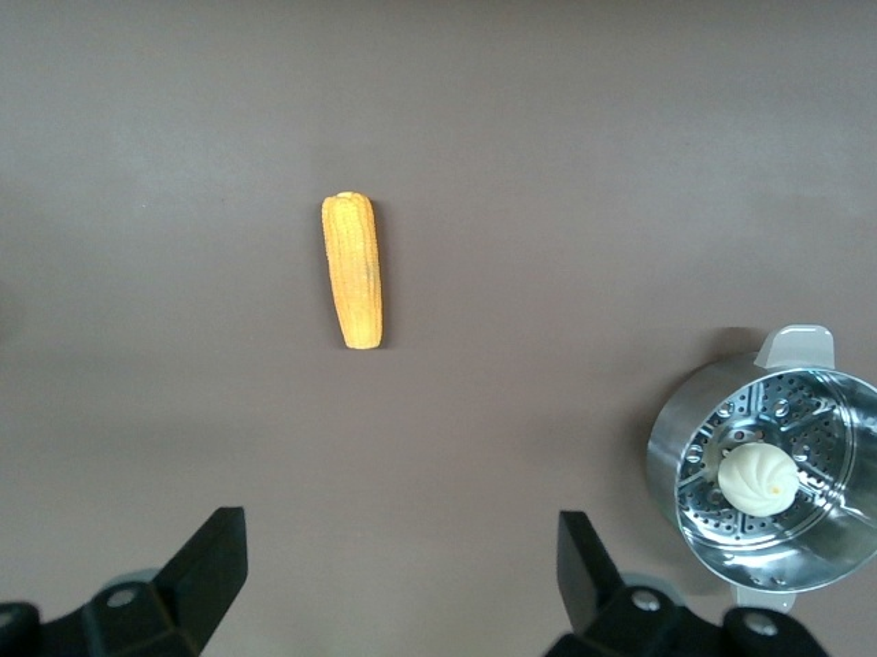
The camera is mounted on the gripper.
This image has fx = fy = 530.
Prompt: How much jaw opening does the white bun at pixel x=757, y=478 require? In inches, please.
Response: Around 3in.

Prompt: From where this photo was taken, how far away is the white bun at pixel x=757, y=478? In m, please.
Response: Around 0.55m.

